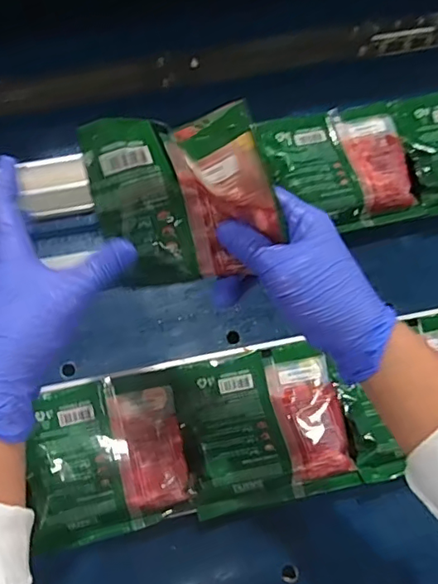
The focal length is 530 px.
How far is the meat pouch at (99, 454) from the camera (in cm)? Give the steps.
Opposite edges: (109, 378), (109, 537)
Physical size: about 14.0 cm
Size in the image = 537 - 378 = 159 px
Depth = focal length * physical size / size in the image = 530 * 14.0 / 159 = 46.7 cm
